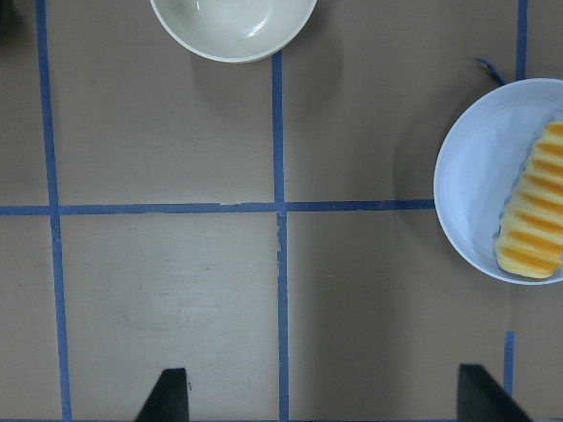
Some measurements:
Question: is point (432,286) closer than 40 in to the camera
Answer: Yes

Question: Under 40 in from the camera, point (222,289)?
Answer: Yes

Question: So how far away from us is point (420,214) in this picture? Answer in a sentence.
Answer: I'd say 18.1 in.

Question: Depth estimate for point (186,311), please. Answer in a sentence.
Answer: I'd say 18.8 in.

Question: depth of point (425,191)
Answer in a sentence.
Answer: It's 18.0 in away.

